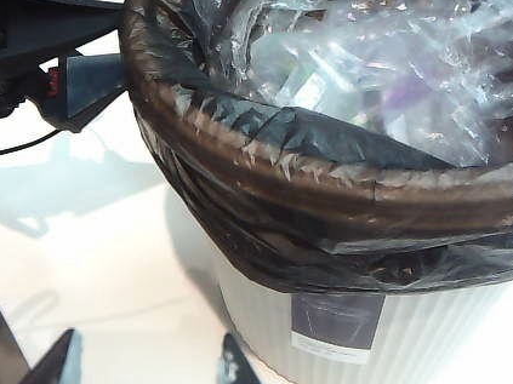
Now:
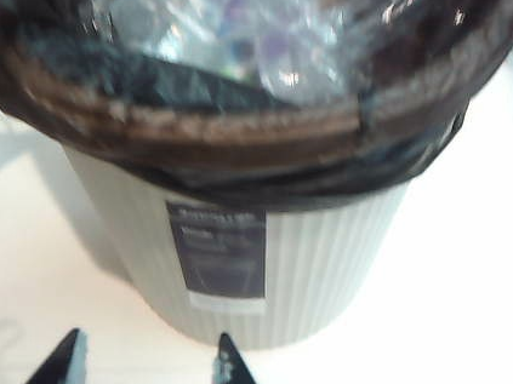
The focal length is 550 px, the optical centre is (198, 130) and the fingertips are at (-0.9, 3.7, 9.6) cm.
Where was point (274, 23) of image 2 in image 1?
[420, 79]
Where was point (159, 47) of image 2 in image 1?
[296, 92]
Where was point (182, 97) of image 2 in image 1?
[335, 150]
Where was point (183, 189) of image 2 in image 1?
[319, 237]
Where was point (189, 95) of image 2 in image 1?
[342, 148]
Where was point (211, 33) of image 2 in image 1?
[349, 81]
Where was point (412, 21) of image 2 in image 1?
out of view
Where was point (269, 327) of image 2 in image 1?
[367, 378]
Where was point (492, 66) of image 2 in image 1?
out of view
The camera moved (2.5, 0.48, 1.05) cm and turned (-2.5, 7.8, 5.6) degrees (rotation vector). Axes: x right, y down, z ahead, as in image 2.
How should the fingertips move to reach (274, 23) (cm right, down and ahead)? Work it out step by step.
In image 1: (420, 79)
Lens distortion: small
With the camera's turn undone = (420, 79) rotated by (2.5, -7.8, -5.6) degrees = (331, 40)
Shift in x = 331 − 274 = 57 px
Pixels from centre = 331 − 198 = 133 px
Depth = (focal length × move right − pixels from centre × move ahead) ÷ shift = (550 × 2.5 − 133 × 1.05) ÷ 57 = (1375 − 139.65) ÷ 57 = 1235.35 ÷ 57 = 21.7 cm
Right of the camera = (x − centre x) × depth ÷ focal length = (274 − 198) × 21.7 ÷ 550 = 3.0 cm
Down from the camera = (y − centre y) × depth ÷ focal length = (23 − 130) × 21.7 ÷ 550 = -4.2 cm
Offset = (right, down, depth) − fingertips = (3.0, -4.2, 21.7) − (-0.9, 3.7, 9.6) = (3.9, -7.9, 12.1) cm
Is that point where the fingertips would close? no
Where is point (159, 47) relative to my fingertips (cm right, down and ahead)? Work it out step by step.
In image 1: (296, 92)
Lens distortion: small
With the camera's turn undone = (296, 92) rotated by (2.5, -7.8, -5.6) degrees = (215, 63)
Shift in x = 215 − 159 = 56 px
Pixels from centre = 215 − 198 = 17 px
Depth = (focal length × move right − pixels from centre × move ahead) ÷ shift = (550 × 2.5 − 17 × 1.05) ÷ 56 = (1375 − 17.85) ÷ 56 = 1357.15 ÷ 56 = 24.2 cm
Right of the camera = (x − centre x) × depth ÷ focal length = (159 − 198) × 24.2 ÷ 550 = -1.7 cm
Down from the camera = (y − centre y) × depth ÷ focal length = (47 − 130) × 24.2 ÷ 550 = -3.7 cm
Offset = (right, down, depth) − fingertips = (-1.7, -3.7, 24.2) − (-0.9, 3.7, 9.6) = (-0.8, -7.4, 14.6) cm
Is that point where the fingertips would close? no
